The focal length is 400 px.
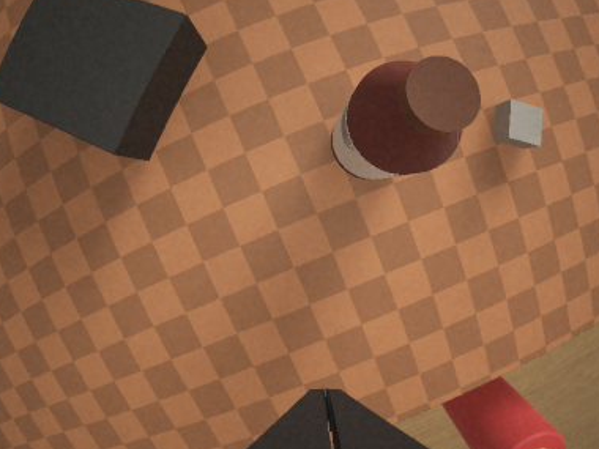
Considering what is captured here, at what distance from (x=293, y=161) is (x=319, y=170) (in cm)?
2.0

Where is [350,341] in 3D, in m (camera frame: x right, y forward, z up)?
(0.041, 0.306, -0.093)

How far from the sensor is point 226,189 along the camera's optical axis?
295 mm

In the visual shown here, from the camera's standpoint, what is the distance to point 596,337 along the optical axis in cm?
123.9

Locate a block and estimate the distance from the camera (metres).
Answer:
(517,125), 0.266 metres

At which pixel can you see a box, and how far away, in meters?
(100,66), 0.223 meters

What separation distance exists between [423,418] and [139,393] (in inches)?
48.82

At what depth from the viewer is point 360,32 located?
0.286 m

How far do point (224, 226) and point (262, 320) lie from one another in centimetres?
7.9

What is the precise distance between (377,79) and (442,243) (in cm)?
17.0

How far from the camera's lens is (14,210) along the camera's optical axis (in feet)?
0.964

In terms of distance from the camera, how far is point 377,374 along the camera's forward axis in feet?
1.011

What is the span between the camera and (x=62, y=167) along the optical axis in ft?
0.957

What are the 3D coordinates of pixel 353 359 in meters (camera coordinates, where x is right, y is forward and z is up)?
(0.044, 0.307, -0.109)

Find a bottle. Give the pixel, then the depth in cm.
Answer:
[383, 125], 16.6 cm

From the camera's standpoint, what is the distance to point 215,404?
0.309 meters

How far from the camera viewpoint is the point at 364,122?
0.176 metres
